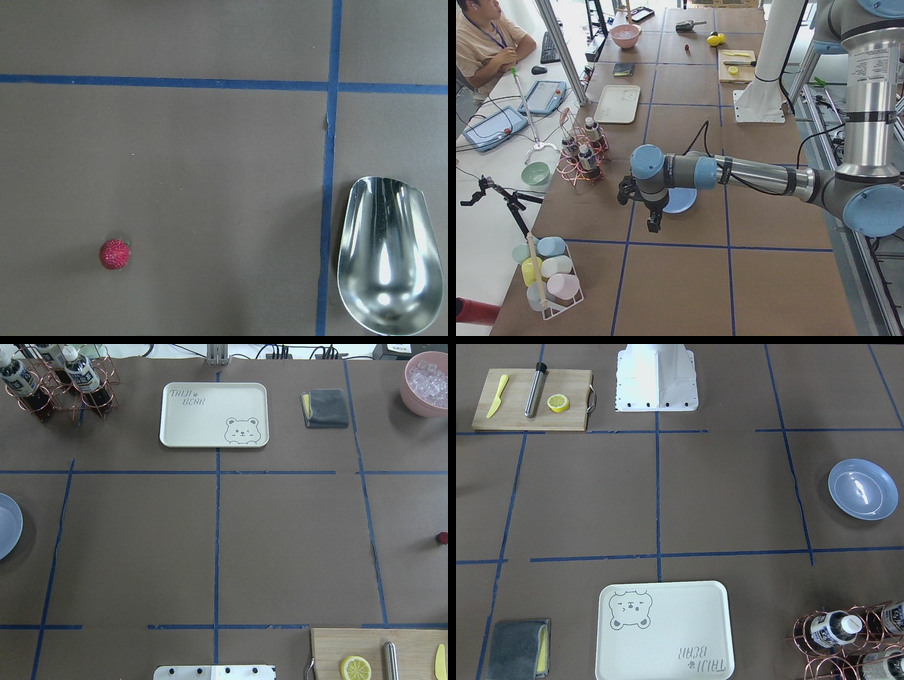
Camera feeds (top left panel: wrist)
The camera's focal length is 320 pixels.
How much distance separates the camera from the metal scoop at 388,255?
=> 32.9 centimeters
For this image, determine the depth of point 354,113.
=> 34.2 centimeters
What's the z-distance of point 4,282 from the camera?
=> 37.0 centimeters
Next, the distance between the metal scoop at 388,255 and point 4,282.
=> 42.4 centimeters
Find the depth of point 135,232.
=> 36.0 centimeters
